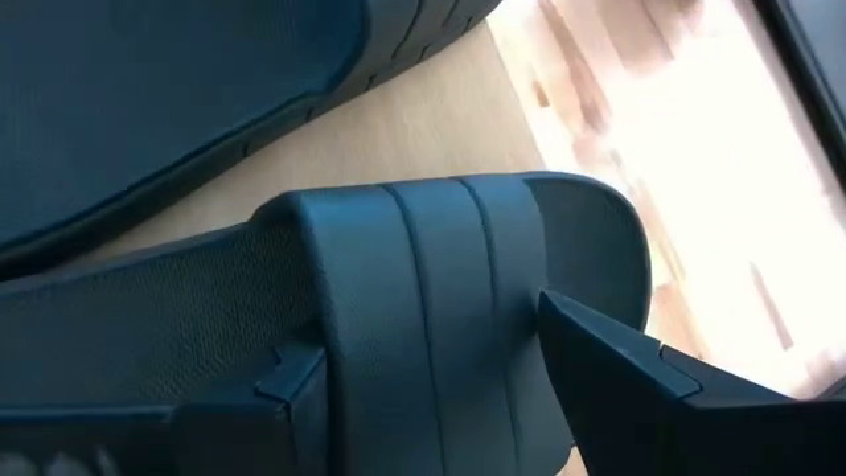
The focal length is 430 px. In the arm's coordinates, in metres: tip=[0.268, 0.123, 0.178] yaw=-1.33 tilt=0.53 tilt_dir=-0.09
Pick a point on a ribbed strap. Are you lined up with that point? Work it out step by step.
Ribbed strap: at (436, 291)
Going straight down, the gripper lands at: (460, 308)
Error right in the image ≈ -0.009 m
Error up in the image ≈ 0.004 m
Image right, in the arm's axes = (cos(yaw), sin(yaw)) = (cos(-1.33), sin(-1.33)) = (0.238, -0.971)
Image up, in the arm's axes = (-sin(yaw), cos(yaw)) = (0.971, 0.238)
Move = error right · image right + error up · image up = -0.009 · (0.238, -0.971) + 0.004 · (0.971, 0.238) = (0.002, 0.010) m
Goal = tip + move = (0.268, 0.123) + (0.002, 0.010) = (0.270, 0.133) m
Length of the move = √(0.002² + 0.010²) = 0.010 m
Lined up (within 0.02 m)? 0.010 < 0.02, so yes
